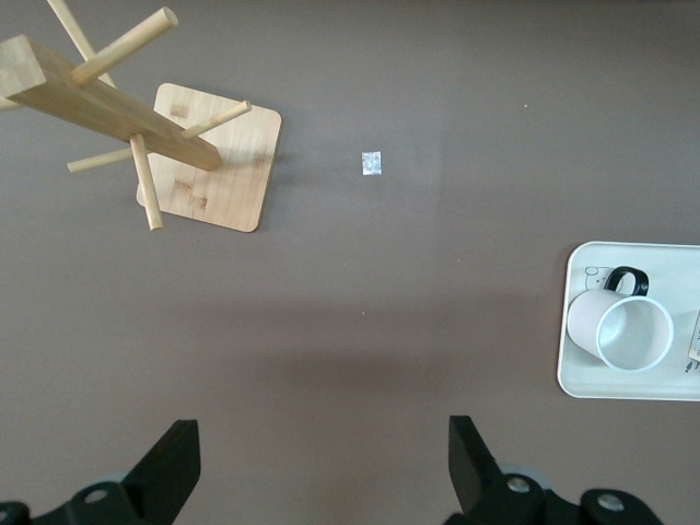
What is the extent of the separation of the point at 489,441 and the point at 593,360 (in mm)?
185

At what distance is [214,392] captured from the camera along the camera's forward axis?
1.921 feet

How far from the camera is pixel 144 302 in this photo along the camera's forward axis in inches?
22.47

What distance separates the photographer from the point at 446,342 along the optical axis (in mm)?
585

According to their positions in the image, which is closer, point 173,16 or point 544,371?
point 173,16

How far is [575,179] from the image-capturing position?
565 mm

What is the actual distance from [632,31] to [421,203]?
0.35m

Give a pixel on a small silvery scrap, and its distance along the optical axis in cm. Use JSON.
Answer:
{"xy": [372, 163], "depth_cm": 55.7}

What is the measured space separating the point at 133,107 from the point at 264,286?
29.8 centimetres

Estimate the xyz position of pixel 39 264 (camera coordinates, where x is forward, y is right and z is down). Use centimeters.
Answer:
(56.2, -42.0, -0.4)

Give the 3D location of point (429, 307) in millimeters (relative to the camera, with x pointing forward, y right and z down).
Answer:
(579, 103, 55)

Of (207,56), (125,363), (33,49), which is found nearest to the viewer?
(33,49)

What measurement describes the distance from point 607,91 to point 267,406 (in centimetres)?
62.4

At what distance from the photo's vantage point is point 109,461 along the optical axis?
594 mm

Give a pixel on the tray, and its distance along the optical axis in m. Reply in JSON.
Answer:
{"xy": [579, 377], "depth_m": 0.590}

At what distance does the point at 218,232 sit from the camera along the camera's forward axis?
0.56 m

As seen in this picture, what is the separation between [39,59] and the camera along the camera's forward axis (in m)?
0.22

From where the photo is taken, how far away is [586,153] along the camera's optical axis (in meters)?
0.56

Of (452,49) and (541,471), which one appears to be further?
(541,471)
